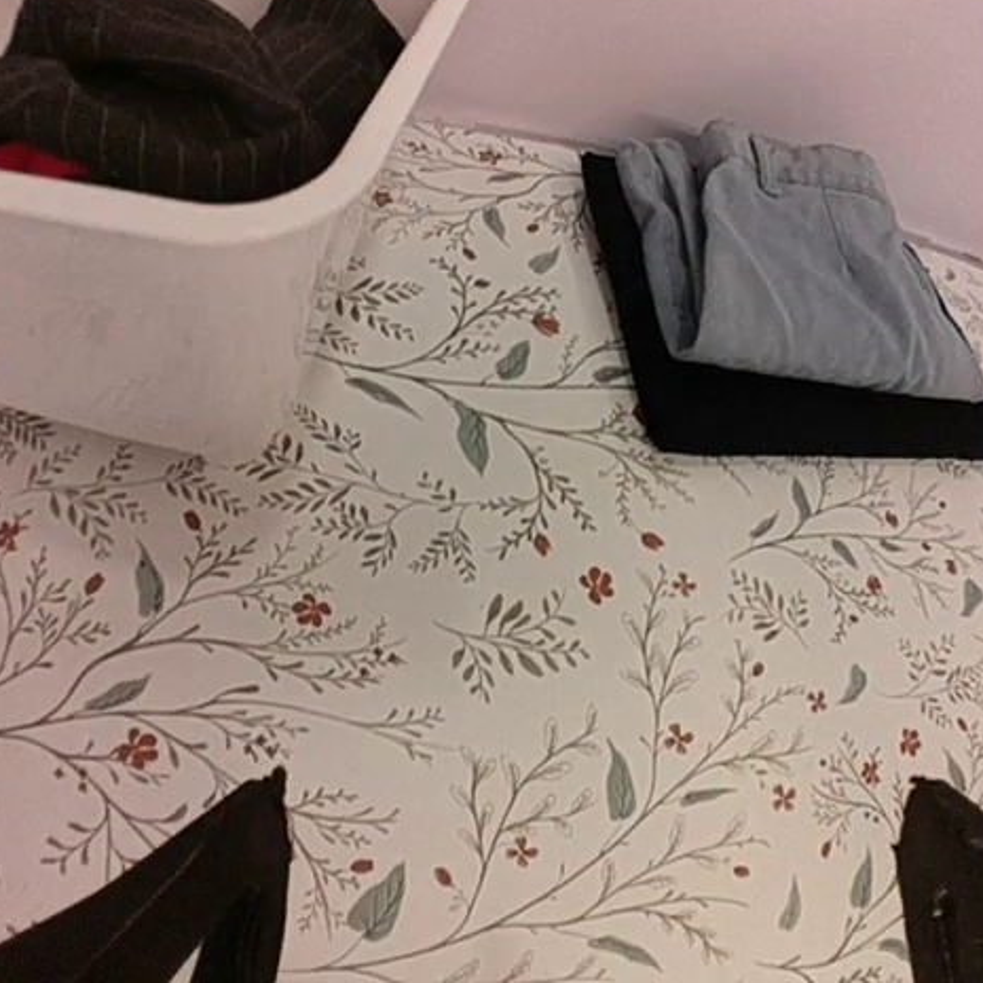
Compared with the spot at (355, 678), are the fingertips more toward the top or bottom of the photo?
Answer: bottom
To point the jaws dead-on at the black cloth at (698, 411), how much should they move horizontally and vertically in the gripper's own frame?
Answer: right 2.2 inches and down 2.0 inches
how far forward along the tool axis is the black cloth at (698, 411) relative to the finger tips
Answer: 11.6 inches
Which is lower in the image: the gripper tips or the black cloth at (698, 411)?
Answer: the gripper tips
